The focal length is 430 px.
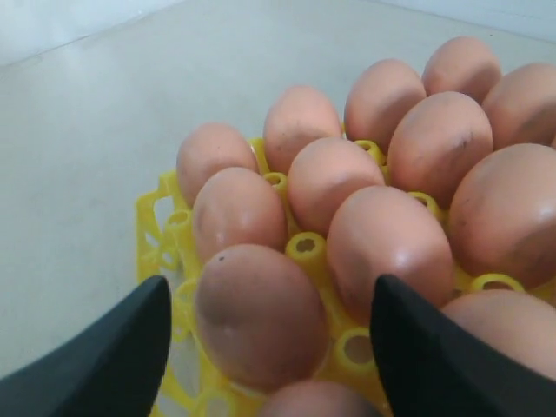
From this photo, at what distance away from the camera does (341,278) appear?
0.142m

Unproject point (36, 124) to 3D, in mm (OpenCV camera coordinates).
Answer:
(-255, -71, 459)

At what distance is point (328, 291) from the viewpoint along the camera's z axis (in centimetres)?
15.2

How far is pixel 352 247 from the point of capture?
0.138 meters

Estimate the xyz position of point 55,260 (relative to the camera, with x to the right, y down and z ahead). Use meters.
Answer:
(-0.141, 0.044, 0.276)

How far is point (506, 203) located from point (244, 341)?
0.096 meters

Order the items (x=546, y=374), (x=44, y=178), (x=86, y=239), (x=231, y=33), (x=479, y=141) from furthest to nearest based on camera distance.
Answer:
(x=231, y=33), (x=44, y=178), (x=86, y=239), (x=479, y=141), (x=546, y=374)

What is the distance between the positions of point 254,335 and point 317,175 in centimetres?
7.0

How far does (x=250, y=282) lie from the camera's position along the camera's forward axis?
129 millimetres

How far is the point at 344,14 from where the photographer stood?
53.1 centimetres

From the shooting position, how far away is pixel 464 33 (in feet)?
1.356

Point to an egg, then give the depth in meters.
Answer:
[261,316], 0.124 meters

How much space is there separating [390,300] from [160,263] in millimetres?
149

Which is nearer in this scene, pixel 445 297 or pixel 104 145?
pixel 445 297

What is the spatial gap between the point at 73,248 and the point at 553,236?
10.39 inches

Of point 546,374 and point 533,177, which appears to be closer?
point 546,374

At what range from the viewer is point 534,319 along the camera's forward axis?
10.8 cm

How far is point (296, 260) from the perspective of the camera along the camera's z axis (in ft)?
0.510
